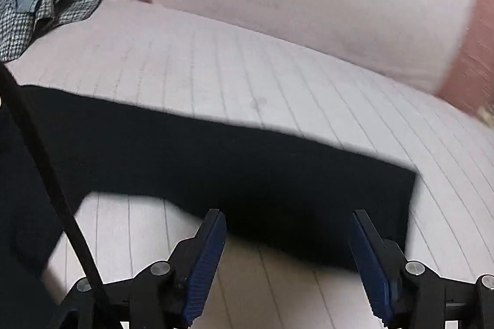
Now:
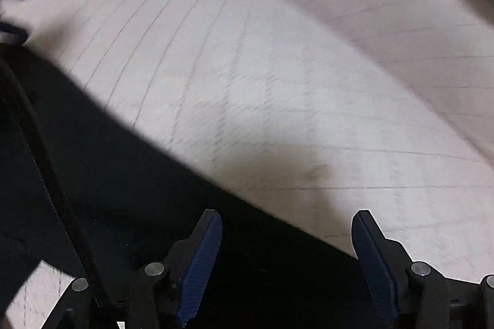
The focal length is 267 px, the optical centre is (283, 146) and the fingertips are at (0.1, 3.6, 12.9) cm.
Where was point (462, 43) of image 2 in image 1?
[343, 4]
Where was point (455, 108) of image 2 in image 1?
[355, 51]
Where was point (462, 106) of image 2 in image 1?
[359, 48]
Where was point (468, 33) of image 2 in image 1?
out of view
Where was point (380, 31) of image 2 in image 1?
[285, 18]
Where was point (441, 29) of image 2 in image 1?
[325, 1]
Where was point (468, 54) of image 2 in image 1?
[350, 10]
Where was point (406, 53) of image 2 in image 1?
[306, 26]
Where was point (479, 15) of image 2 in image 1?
out of view
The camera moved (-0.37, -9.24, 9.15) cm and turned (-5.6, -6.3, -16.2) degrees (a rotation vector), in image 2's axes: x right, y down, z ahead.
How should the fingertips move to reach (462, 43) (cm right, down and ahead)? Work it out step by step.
Same point in image 1: (343, 4)
Lens distortion: large, but it mostly cancels out here
Corrected for the turn = (343, 4) rotated by (5.6, 6.3, 16.2) degrees = (424, -8)
Shift in y = -8 - 43 = -51 px
Pixels from centre = -8 - 146 = -154 px
Depth = (focal length * move down - pixels from centre * move ahead) / shift = (267 * (-9.24) - (-154) * 9.15) / (-51) = (-2467.08 - (-1409.1)) / (-51) = -1057.98 / (-51) = 20.7 cm
Right of the camera: about 17.8 cm
Down from the camera: about -10.3 cm
From the fingertips = (right, down, depth) - fingertips = (17.8, -10.3, 20.7) - (0.1, 3.6, 12.9) = (17.7, -13.9, 7.8) cm
Between the fingers? no
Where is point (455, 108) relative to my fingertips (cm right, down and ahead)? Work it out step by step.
Same point in image 1: (355, 51)
Lens distortion: large, but it mostly cancels out here
Corrected for the turn = (355, 51) rotated by (5.6, 6.3, 16.2) degrees = (421, 47)
Shift in y = 47 - 108 = -61 px
Pixels from centre = 47 - 146 = -99 px
Depth = (focal length * move down - pixels from centre * move ahead) / shift = (267 * (-9.24) - (-99) * 9.15) / (-61) = (-2467.08 - (-905.85)) / (-61) = -1561.23 / (-61) = 25.6 cm
Right of the camera: about 19.5 cm
Down from the camera: about -4.3 cm
From the fingertips = (right, down, depth) - fingertips = (19.5, -4.3, 25.6) - (0.1, 3.6, 12.9) = (19.4, -7.9, 12.7) cm
Between the fingers? no
